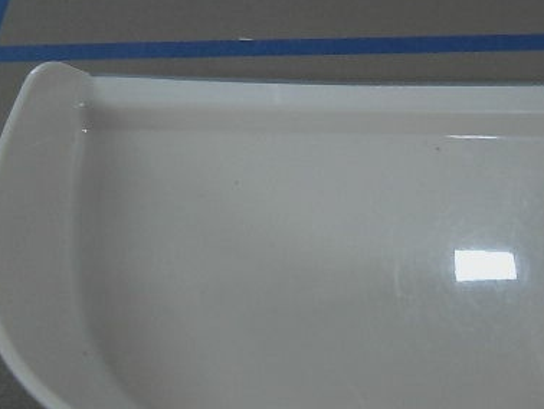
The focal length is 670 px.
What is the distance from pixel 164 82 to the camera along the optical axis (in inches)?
11.26

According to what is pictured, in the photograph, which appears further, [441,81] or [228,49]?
[228,49]

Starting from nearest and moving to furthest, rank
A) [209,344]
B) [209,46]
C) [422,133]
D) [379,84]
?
[209,344]
[422,133]
[379,84]
[209,46]

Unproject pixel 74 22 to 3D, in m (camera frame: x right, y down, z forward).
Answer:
(-0.093, -0.086, 0.326)

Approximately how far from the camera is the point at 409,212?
251 mm

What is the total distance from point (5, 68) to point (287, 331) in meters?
0.183

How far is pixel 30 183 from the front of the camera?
0.255 m

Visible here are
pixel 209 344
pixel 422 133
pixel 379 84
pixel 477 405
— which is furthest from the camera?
pixel 379 84

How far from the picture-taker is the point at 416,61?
293 mm

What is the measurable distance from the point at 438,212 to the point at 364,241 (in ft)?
0.100

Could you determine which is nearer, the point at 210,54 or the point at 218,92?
the point at 218,92

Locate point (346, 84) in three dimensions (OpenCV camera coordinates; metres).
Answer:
(0.032, -0.052, 0.290)

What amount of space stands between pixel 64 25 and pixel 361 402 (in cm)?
22.3

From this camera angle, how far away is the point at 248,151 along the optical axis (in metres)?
0.272

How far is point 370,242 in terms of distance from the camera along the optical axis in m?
0.247

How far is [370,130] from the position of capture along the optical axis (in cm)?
26.9

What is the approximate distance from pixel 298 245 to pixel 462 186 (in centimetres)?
6.8

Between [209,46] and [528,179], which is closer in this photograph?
[528,179]

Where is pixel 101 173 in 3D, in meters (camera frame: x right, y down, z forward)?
(-0.067, -0.012, 0.274)

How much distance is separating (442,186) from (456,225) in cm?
1.7

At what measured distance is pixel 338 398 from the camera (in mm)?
223

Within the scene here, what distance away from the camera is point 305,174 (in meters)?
0.264

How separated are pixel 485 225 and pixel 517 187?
0.021 meters
